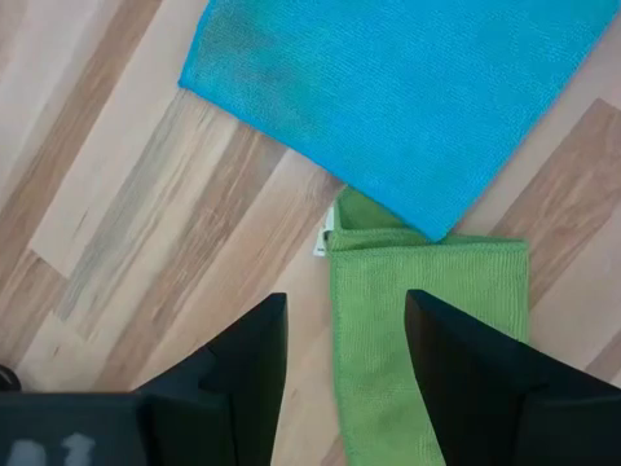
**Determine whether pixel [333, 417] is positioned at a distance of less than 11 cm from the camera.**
No

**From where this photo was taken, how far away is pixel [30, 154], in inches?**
12.4 in

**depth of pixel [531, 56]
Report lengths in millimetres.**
235 mm

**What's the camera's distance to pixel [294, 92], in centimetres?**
26.2 cm

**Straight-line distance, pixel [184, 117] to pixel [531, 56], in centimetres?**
21.7 cm

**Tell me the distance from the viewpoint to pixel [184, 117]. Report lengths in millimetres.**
286 mm

